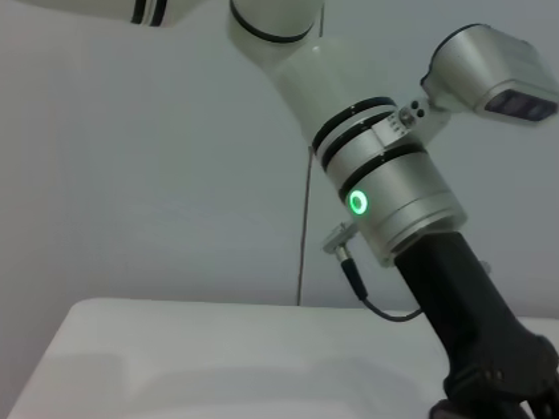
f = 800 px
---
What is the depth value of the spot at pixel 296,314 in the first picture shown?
The camera sees the spot at pixel 296,314 in the first picture shown at a depth of 79.5 cm.
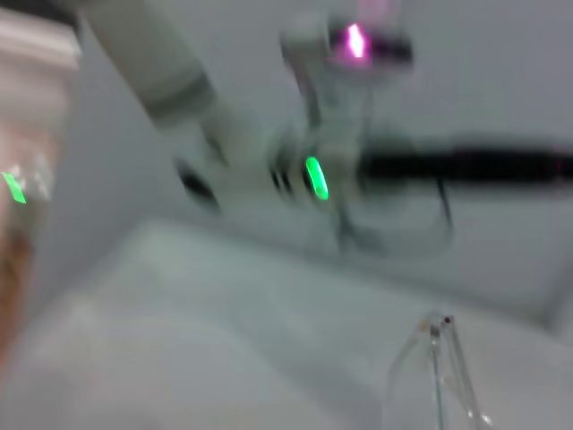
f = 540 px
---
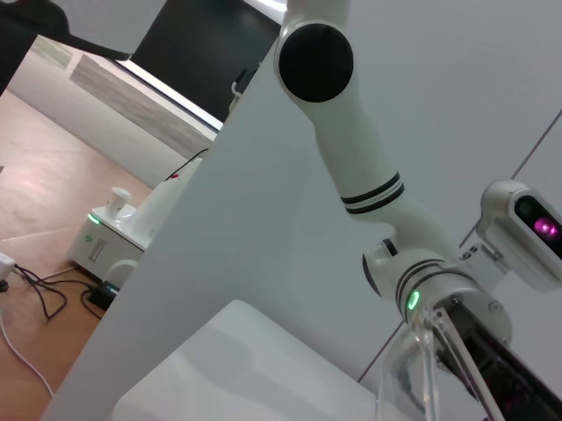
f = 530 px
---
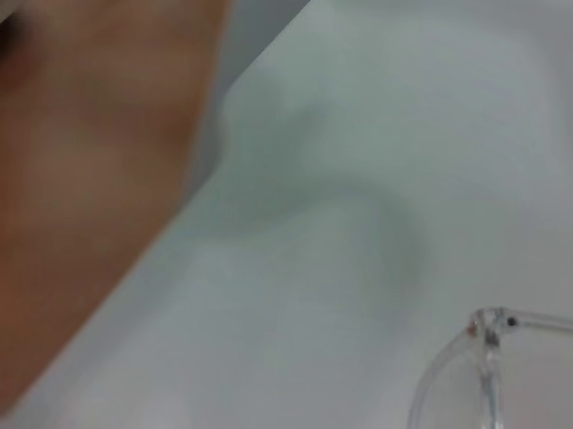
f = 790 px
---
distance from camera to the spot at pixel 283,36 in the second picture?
The range from the camera to the spot at pixel 283,36 in the second picture is 65.1 cm.
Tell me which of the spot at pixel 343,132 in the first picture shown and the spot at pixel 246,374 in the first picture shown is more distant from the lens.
In terms of distance to the camera, between the spot at pixel 343,132 in the first picture shown and the spot at pixel 246,374 in the first picture shown the larger belongs to the spot at pixel 246,374 in the first picture shown.
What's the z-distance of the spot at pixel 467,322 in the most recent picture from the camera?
The range from the camera to the spot at pixel 467,322 in the most recent picture is 37.5 cm.
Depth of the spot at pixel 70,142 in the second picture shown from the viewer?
In camera coordinates, the spot at pixel 70,142 in the second picture shown has a depth of 70.7 cm.
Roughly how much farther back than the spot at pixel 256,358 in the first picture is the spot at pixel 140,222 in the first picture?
The depth of the spot at pixel 140,222 in the first picture exceeds that of the spot at pixel 256,358 in the first picture by 11.2 cm.
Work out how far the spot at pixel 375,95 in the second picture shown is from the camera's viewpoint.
Seen from the camera, the spot at pixel 375,95 in the second picture shown lies at a depth of 66.8 cm.
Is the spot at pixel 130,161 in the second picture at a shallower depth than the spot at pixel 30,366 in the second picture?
no
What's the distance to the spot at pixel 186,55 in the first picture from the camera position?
The spot at pixel 186,55 in the first picture lies at roughly 75.6 cm from the camera.
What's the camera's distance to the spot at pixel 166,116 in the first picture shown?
Looking through the camera, the spot at pixel 166,116 in the first picture shown is about 77.0 cm away.
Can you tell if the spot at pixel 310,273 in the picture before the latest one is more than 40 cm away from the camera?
yes
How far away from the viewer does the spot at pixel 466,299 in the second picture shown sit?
The range from the camera to the spot at pixel 466,299 in the second picture shown is 72.7 cm.
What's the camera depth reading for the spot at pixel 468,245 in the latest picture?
Relative to the camera, the spot at pixel 468,245 in the latest picture sits at a depth of 40.2 cm.
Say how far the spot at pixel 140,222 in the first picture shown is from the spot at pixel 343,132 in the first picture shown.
The actual distance between the spot at pixel 140,222 in the first picture shown and the spot at pixel 343,132 in the first picture shown is close to 36.6 cm.
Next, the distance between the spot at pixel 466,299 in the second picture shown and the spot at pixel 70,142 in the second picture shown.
The vector from the spot at pixel 466,299 in the second picture shown to the spot at pixel 70,142 in the second picture shown has a length of 55.9 cm.
